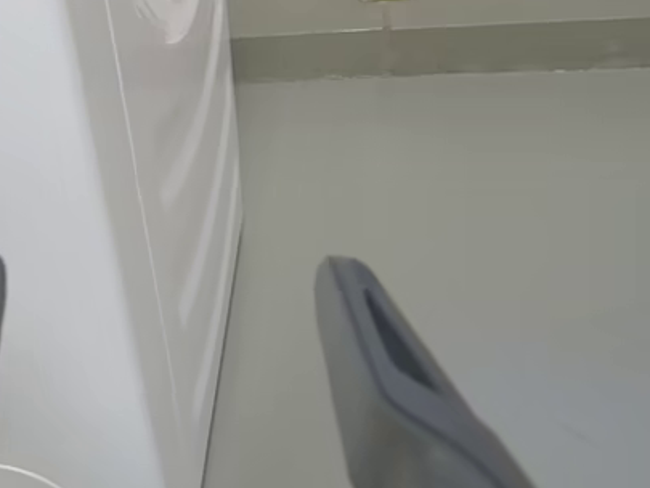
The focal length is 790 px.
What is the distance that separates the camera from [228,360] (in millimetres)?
703

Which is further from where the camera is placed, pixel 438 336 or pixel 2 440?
pixel 438 336

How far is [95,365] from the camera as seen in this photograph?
0.408 m

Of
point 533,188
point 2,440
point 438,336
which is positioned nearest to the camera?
point 2,440

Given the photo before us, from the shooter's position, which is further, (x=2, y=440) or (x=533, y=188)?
(x=533, y=188)

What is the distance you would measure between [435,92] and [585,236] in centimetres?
30.6

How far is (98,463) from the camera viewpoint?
46.0cm

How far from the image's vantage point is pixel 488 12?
1080mm

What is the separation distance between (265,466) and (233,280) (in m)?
0.208

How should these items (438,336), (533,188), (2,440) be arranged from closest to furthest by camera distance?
(2,440)
(438,336)
(533,188)

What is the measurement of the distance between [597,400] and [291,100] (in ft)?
1.781

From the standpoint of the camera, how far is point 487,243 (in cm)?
82.0

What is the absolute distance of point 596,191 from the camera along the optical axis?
0.876m

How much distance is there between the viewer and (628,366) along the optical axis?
698mm

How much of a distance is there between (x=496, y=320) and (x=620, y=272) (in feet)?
0.419

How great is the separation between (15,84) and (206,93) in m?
0.297

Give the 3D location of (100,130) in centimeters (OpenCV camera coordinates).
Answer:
(-9.5, -4.8, 32.9)

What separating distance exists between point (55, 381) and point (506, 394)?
15.06 inches

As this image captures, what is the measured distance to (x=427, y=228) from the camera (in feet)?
2.751

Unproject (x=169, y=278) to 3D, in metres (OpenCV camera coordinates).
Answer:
(-0.092, 0.022, 0.473)

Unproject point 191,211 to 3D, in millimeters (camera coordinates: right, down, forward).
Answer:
(-89, -21, 534)

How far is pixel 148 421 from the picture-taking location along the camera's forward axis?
435 millimetres
